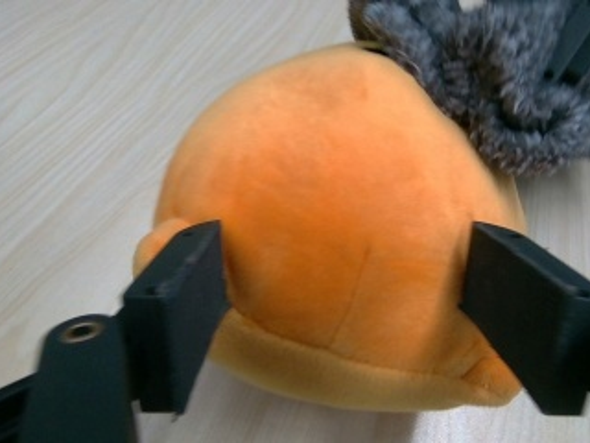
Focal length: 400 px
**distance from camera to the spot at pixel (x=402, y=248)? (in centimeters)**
8.9 centimeters

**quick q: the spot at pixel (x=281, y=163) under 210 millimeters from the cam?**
yes

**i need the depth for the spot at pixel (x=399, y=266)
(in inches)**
3.5 inches

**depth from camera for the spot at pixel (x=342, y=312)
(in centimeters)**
9.1 centimeters

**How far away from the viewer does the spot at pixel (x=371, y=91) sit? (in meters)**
0.094 meters

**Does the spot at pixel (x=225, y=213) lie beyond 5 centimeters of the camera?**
yes

